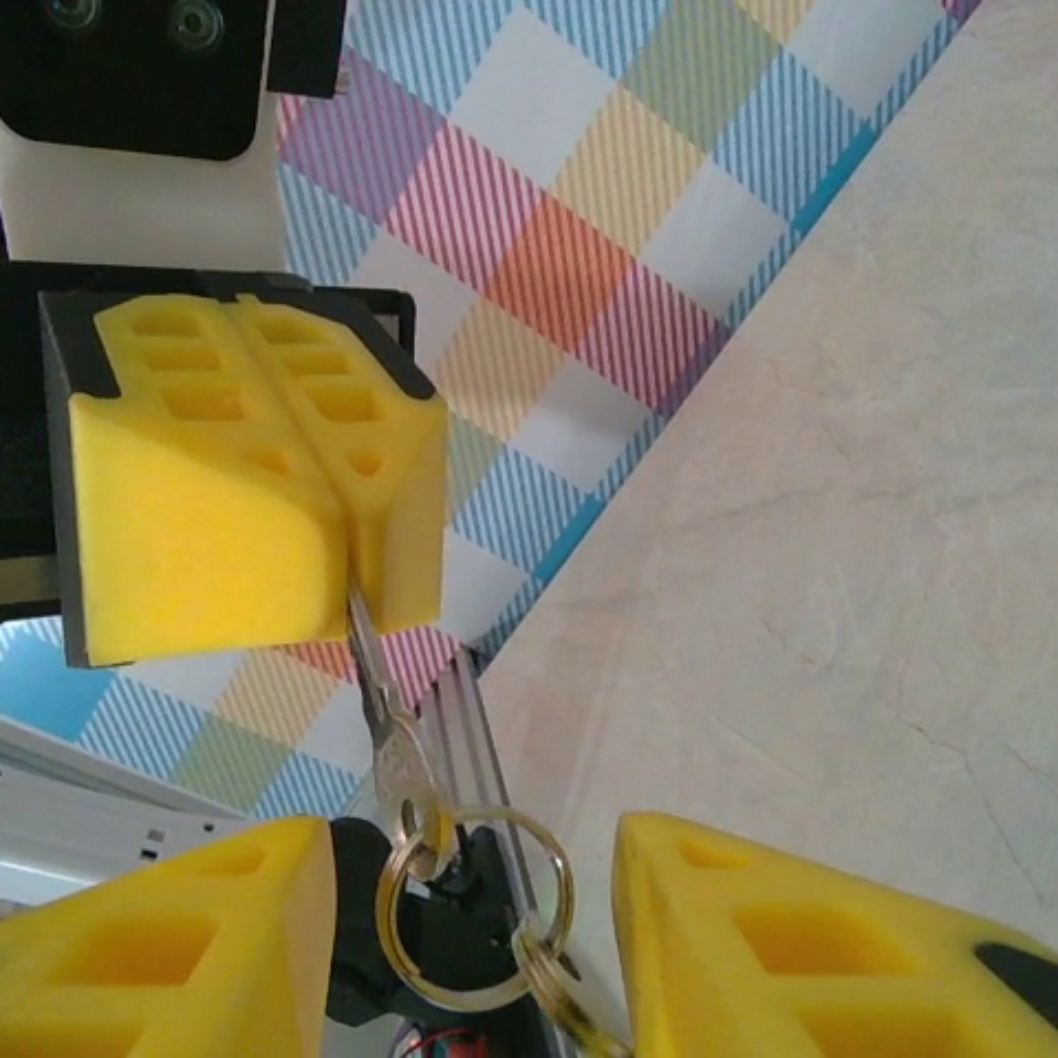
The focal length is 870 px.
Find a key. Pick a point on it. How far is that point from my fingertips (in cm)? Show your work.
Where the fingertips would meet: pixel (470, 858), depth ≈ 9.3 cm
Key: pixel (406, 783), depth ≈ 9.1 cm
Ahead = object depth − fingertip depth = 9.1 − 9.3 = -0.2 cm
Right of the fingertips ≈ -0.7 cm
Down from the fingertips ≈ -0.9 cm
Distance = √(ahead² + right² + down²) = √((-0.2)² + (-0.7)² + (-0.9)²) = 1.2 cm
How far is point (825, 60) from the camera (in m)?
0.621
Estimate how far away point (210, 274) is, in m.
0.150
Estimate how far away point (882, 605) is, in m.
0.393
